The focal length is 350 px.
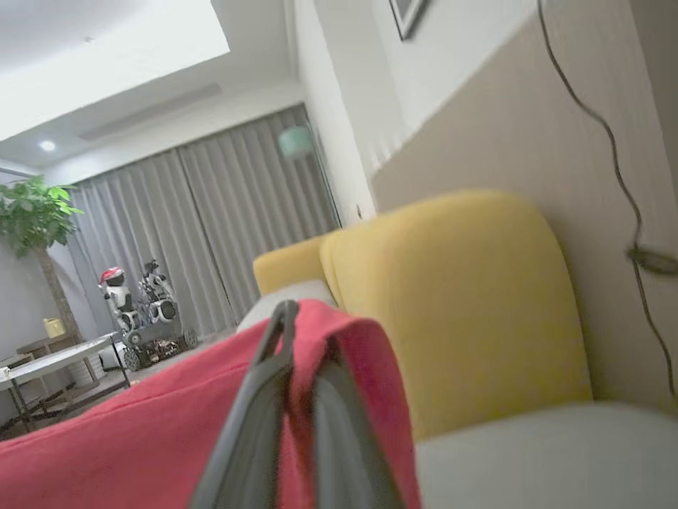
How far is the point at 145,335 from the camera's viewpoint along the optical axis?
3.107 metres

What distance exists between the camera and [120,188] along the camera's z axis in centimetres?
361.3

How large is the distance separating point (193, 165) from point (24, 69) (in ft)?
5.195

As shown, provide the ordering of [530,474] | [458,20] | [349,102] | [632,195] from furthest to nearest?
[349,102] > [458,20] > [632,195] > [530,474]

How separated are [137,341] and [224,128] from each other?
2.333 m

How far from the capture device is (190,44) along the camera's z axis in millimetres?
2749

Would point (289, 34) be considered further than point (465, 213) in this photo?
Yes

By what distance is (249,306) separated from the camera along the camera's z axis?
377.0 cm

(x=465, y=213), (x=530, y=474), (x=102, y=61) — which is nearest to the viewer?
(x=530, y=474)

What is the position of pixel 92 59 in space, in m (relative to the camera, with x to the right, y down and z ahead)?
(-1.868, -1.493, 2.522)

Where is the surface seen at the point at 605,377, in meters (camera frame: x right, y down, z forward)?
(0.413, 0.192, 0.566)

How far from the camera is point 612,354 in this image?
0.540 meters

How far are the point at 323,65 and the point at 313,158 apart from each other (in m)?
1.641

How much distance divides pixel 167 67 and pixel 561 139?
322.7 cm

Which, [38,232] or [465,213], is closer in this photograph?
[465,213]

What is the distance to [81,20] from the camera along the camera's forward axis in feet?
7.179

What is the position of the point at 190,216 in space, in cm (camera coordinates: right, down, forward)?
(-161.9, -41.6, 368.5)

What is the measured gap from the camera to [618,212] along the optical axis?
1.573 feet

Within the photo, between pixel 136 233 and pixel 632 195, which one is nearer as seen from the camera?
pixel 632 195

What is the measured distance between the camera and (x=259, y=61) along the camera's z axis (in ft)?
10.792

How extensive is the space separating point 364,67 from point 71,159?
3408 mm

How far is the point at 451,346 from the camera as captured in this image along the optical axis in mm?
561

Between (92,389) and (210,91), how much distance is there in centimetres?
302.5
